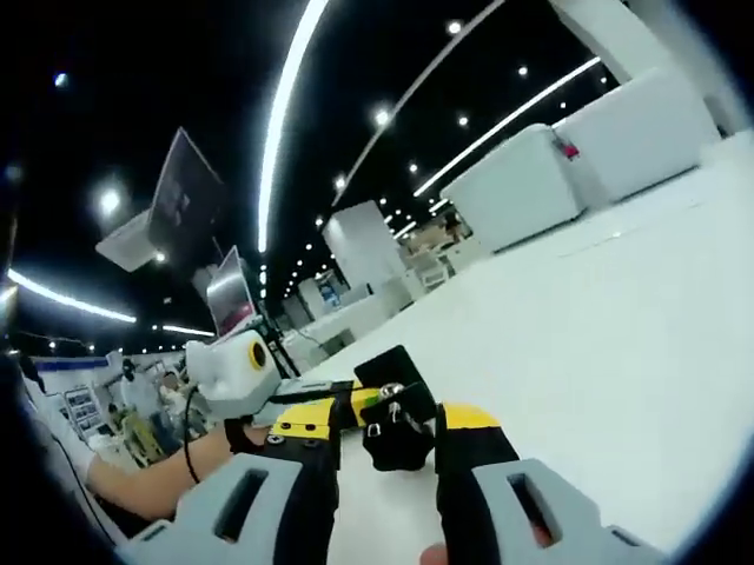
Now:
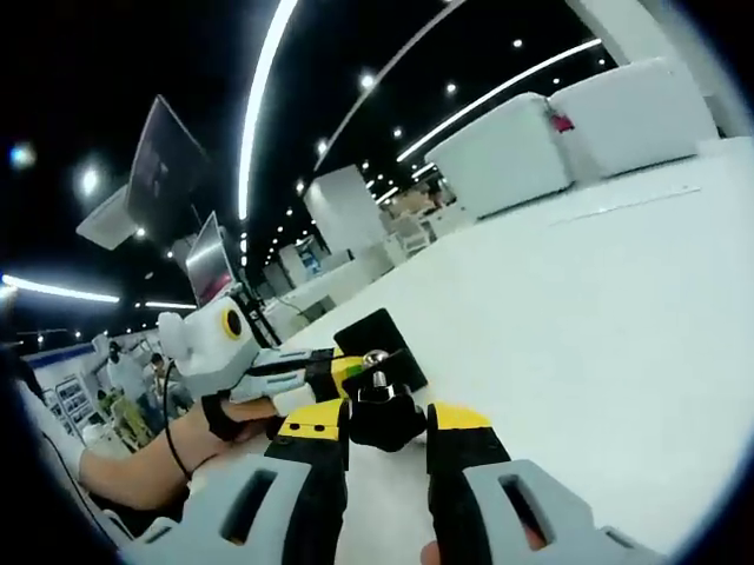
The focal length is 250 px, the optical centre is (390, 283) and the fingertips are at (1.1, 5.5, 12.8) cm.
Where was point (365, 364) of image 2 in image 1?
[382, 395]
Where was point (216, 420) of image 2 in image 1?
[237, 442]
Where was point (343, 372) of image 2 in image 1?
[361, 402]
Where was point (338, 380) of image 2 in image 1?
[357, 409]
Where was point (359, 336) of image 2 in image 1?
[378, 370]
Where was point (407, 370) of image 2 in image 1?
[421, 402]
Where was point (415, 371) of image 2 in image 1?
[428, 403]
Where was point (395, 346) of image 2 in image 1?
[411, 380]
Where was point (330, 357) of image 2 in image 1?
[350, 388]
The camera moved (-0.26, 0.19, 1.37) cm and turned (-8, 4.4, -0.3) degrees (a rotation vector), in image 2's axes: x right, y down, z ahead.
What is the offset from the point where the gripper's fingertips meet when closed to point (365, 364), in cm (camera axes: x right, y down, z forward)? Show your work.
Match in image 1: (382, 395)
Lens distortion: small
Corrected for the turn = (382, 395) rotated by (8, -4.4, 0.3) degrees = (363, 356)
Shift in y = 356 − 364 = -8 px, too small to triangulate
Depth by eye ≈ 16.5 cm
Right of the camera ≈ -1.7 cm
Down from the camera ≈ 5.5 cm
Offset = (right, down, depth) − fingertips = (-1.7, 5.5, 16.5) − (1.1, 5.5, 12.8) = (-2.8, 0.0, 3.7) cm
Between the fingers? no
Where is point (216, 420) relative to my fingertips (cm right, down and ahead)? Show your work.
Match in image 1: (237, 442)
Lens distortion: too large to triangulate
Depth by eye ≈ 14.8 cm
Right of the camera ≈ -14.7 cm
Down from the camera ≈ 11.6 cm
Offset = (right, down, depth) − fingertips = (-14.7, 11.6, 14.8) − (1.1, 5.5, 12.8) = (-15.8, 6.1, 2.0) cm
Between the fingers? no
